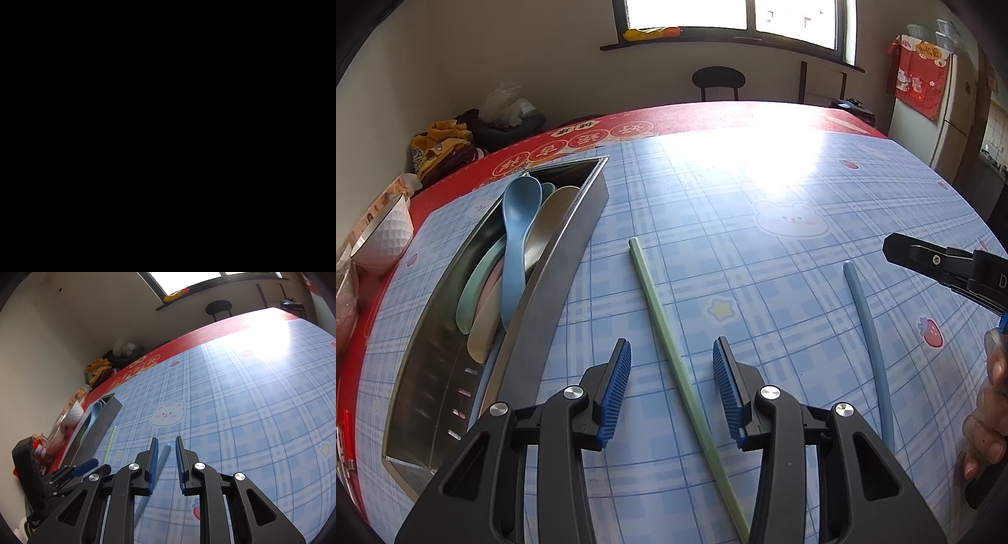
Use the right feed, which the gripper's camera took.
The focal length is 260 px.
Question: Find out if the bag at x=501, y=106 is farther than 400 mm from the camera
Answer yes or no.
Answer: Yes

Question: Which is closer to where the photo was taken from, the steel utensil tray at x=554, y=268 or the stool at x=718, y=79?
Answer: The steel utensil tray sits closer.

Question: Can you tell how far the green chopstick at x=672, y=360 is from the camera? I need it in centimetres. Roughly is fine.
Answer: 12 cm from the camera.

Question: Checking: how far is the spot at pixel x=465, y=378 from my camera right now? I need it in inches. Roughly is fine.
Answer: 5 in from the camera.

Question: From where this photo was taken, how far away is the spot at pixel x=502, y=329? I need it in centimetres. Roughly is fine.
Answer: About 14 cm.

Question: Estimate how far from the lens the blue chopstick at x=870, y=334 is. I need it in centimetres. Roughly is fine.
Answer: It's 12 cm away.

